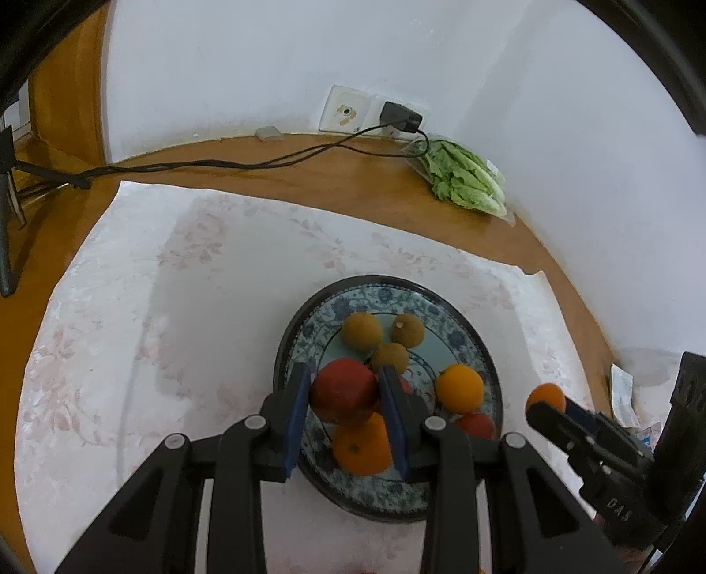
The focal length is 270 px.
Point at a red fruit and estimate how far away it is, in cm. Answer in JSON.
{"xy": [344, 395], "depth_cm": 10.6}
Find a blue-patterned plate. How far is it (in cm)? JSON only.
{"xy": [312, 339], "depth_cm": 16.9}
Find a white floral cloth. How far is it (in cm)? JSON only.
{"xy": [170, 311], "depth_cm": 15.3}
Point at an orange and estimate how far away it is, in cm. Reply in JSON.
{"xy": [459, 385], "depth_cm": 16.1}
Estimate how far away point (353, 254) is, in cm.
24.0
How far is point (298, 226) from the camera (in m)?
0.238
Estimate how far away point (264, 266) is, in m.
0.201
